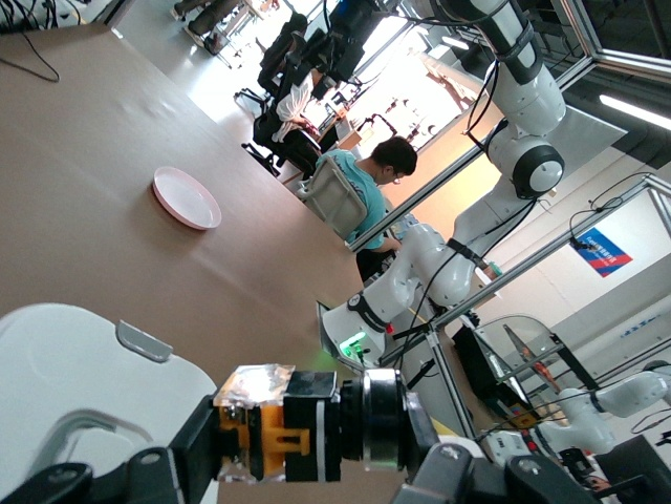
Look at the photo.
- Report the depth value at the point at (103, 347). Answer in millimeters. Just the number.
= 403
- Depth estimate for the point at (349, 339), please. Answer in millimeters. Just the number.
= 1084
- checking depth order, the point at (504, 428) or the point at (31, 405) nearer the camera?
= point at (31, 405)
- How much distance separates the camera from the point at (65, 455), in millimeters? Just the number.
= 320
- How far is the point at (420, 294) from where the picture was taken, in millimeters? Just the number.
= 1112
